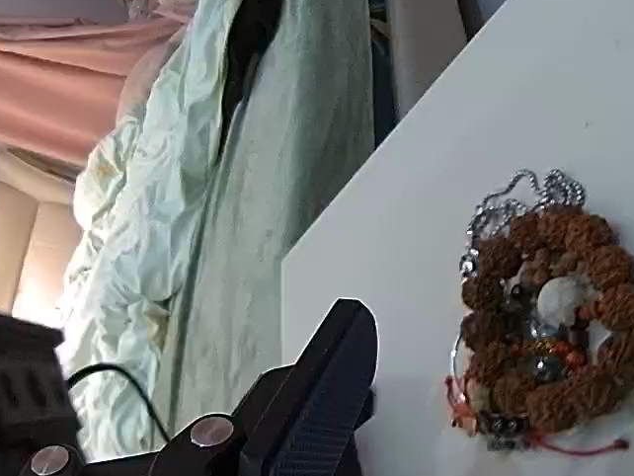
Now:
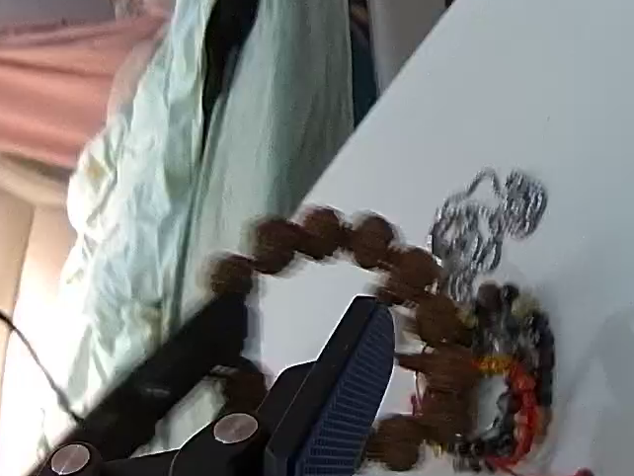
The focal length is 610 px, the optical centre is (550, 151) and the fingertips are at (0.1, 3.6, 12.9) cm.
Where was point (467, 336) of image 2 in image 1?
[505, 320]
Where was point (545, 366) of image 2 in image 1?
[581, 347]
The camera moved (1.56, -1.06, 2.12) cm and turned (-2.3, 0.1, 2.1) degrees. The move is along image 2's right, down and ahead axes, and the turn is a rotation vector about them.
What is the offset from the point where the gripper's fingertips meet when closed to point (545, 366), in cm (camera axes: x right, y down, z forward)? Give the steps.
Same point in image 1: (581, 347)
Lens distortion: small
Corrected for the turn = (581, 347) rotated by (2.3, -0.1, -2.1) degrees = (586, 319)
Disparity in y = 319 - 366 = -47 px
Pixels from centre = 319 - 151 = 168 px
Depth = (focal length * move down - pixels from centre * move ahead) / disparity = (610 * (-1.06) - 168 * 2.12) / (-47) = (-646.6 - 356.16) / (-47) = -1002.76 / (-47) = 21.3 cm
Right of the camera ≈ -0.2 cm
Down from the camera ≈ 7.9 cm
From the fingertips = (right, down, depth) - fingertips = (-0.2, 7.9, 21.3) - (0.1, 3.6, 12.9) = (-0.3, 4.3, 8.4) cm
Between the fingers? no
